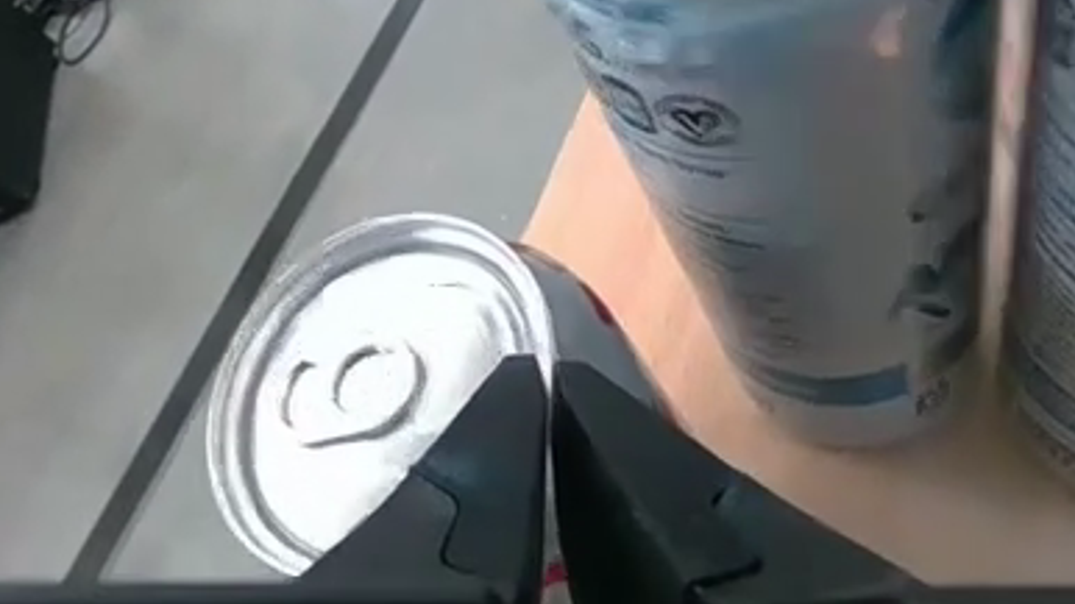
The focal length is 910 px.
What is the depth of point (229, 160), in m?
1.927
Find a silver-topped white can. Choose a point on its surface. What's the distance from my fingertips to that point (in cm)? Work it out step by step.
Where the fingertips would meet: pixel (548, 397), depth ≈ 11.0 cm
Silver-topped white can: pixel (369, 399), depth ≈ 12.4 cm
Forward = object depth - fingertip depth = 12.4 - 11.0 = 1.4 cm
Right of the fingertips ≈ -2.3 cm
Down from the fingertips ≈ 0.3 cm
Distance = √(forward² + right² + down²) = √(1.4² + (-2.3)² + 0.3²) = 2.7 cm
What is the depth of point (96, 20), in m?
2.446
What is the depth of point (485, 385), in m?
0.096
